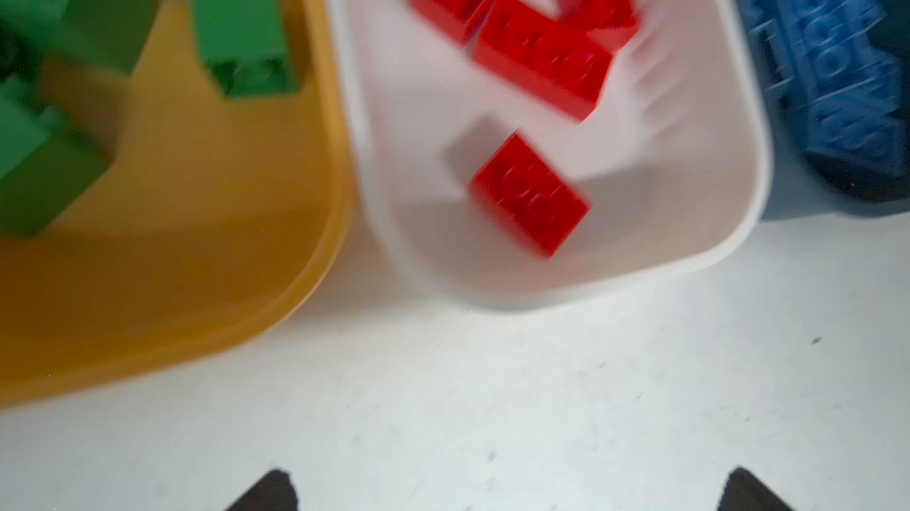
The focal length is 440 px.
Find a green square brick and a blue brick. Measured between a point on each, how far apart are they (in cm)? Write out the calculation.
Green square brick: at (237, 18), depth: about 17.2 cm
Blue brick: at (846, 138), depth: about 25.2 cm
Gap in the image plane: about 29.9 cm
Depth gap = 25.2 - 17.2 = 8.0 cm
Straight-line distance = sqrt(gap in the image plane^2 + depth gap^2) = sqrt(29.9^2 + 8.0^2) = 31.0 cm
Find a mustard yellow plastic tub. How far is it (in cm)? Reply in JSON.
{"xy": [193, 247], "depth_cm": 18.4}
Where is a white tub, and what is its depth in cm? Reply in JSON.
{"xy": [667, 159], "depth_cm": 23.3}
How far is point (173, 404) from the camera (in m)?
0.176
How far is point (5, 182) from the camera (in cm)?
14.7
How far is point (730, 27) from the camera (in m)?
0.190
